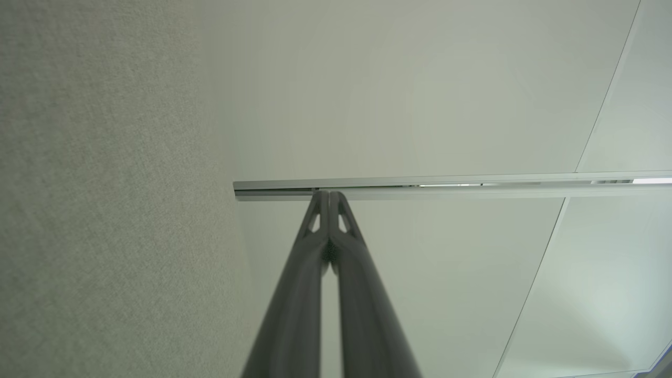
### Is the point at (x=134, y=363) less than 3.1 inches out from the lens?
no

### Tell me the distance from the camera to the point at (x=450, y=181). (Unit: inches)
29.7 inches

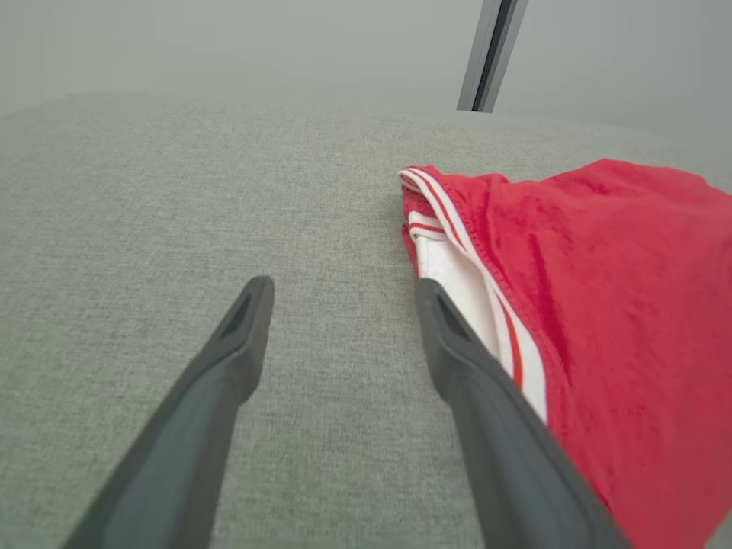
### Is the point at (x=338, y=212) less than 20 inches out from the lens?
yes

### Tell me the distance from the camera to the point at (x=290, y=434). (Unit: inches)
5.5 inches

